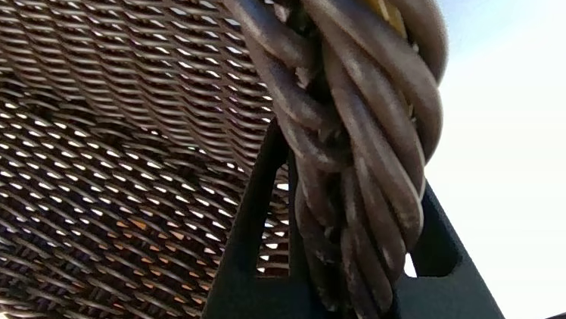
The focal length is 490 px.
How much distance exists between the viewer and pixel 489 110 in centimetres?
28.0

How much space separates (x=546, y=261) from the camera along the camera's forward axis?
1.047 ft

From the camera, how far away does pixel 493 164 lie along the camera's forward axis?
299mm

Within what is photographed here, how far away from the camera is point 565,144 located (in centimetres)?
27.3

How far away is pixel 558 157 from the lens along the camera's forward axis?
28.0 cm

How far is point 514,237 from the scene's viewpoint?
0.32 meters

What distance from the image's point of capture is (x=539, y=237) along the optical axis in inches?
12.36

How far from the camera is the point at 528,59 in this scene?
0.836ft
